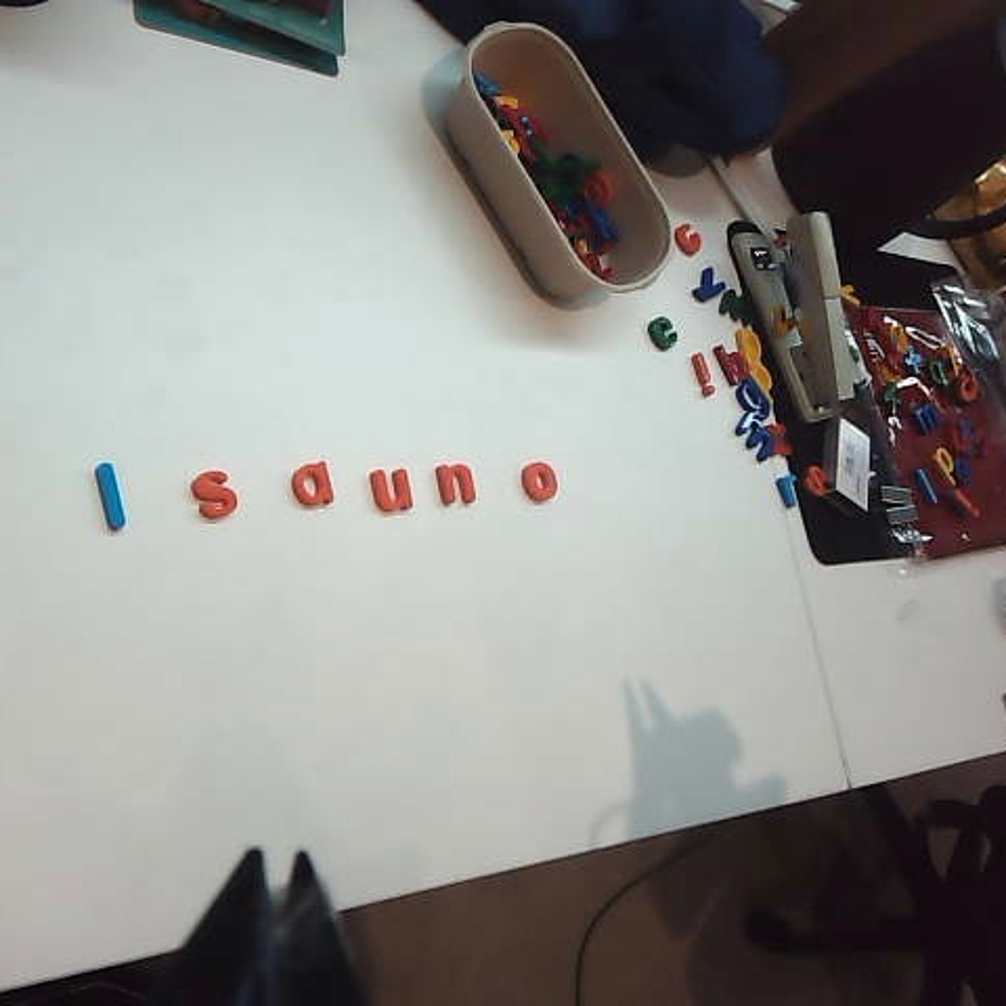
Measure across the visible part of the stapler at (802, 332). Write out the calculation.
Actual size: about 14.4 cm
Endpoints: (782, 245), (823, 421)
Size in pixels = sqrt((823 - 782)^2 + (421 - 245)^2) = 181 px
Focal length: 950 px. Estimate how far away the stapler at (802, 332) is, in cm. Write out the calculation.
Distance from the camera = focal length * actual size / size in pixels = 950 * 14.4 / 181 = 75.6 cm
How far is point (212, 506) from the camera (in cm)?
47.2
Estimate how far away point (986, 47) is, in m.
0.715
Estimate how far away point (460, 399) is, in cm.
57.7
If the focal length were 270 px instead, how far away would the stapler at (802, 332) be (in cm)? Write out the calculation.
Distance from the camera = focal length * actual size / size in pixels = 270 * 14.4 / 181 = 21.5 cm
